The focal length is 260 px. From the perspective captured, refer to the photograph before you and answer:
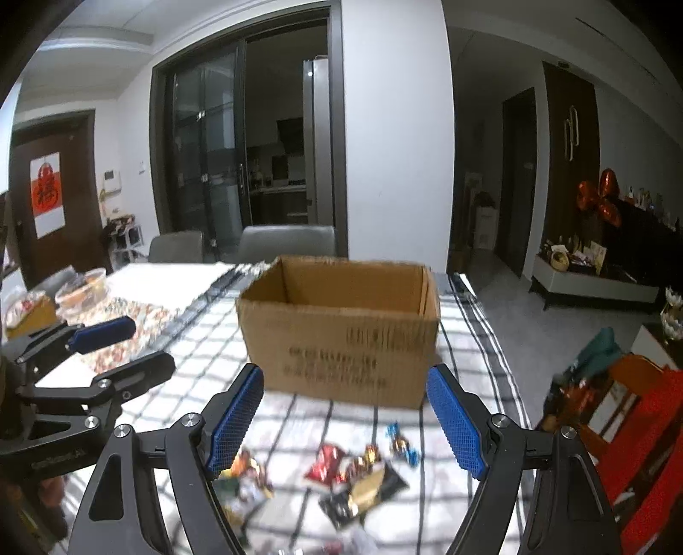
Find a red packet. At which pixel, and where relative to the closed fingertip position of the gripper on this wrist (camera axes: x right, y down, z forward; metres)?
(325,465), offset (-0.023, 0.146, 0.107)

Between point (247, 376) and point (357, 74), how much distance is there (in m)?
1.54

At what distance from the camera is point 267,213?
3.52 m

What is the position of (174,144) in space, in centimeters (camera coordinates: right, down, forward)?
(-132.8, -116.5, 147.1)

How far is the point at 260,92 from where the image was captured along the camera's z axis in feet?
9.20

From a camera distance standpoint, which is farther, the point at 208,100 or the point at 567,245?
the point at 567,245

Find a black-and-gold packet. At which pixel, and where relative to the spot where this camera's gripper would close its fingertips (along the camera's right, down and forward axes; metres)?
[367,491], offset (0.021, 0.164, 0.083)

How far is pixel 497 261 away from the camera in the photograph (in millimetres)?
2849

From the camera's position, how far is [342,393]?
0.32 meters

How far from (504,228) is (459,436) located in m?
3.49

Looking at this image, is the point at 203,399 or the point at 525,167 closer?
the point at 203,399

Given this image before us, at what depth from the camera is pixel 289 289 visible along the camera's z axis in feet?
1.41

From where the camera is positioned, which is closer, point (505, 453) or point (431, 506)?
point (505, 453)

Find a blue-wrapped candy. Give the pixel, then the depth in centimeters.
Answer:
(401, 442), 26.2 centimeters

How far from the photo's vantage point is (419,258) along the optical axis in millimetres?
1485

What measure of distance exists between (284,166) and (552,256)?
3580 millimetres

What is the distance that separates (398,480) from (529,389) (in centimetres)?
137.3

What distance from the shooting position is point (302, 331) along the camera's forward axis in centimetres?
28.3

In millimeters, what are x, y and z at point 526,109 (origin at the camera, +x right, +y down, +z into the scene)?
(1899, -1936, 1745)

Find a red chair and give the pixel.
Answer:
(640, 427)

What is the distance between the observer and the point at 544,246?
186.4 centimetres
